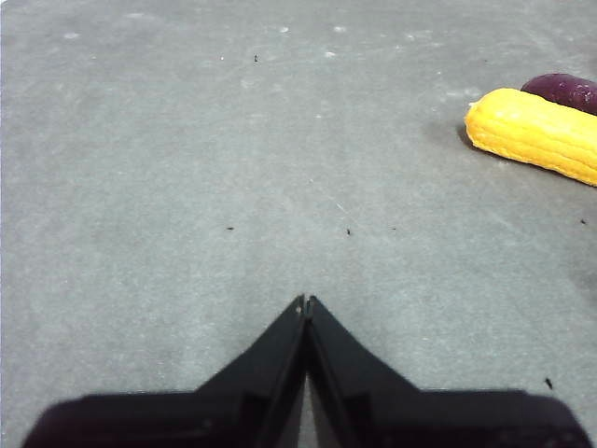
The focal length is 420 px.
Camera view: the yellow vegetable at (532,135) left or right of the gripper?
Right.

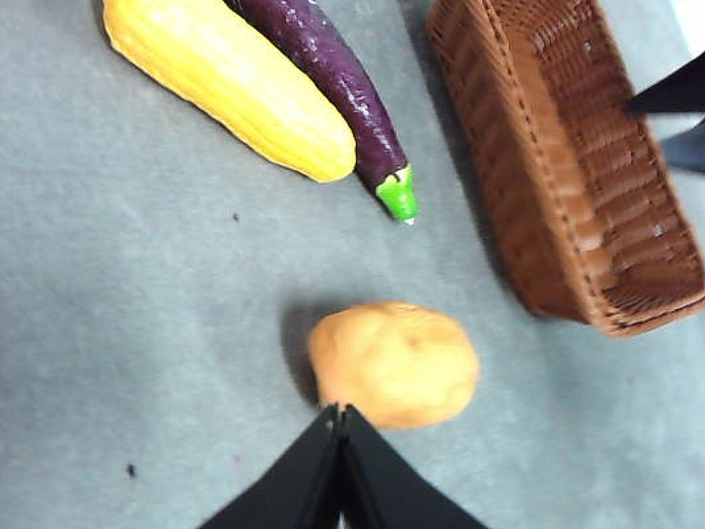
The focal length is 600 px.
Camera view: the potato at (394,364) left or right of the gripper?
Right.

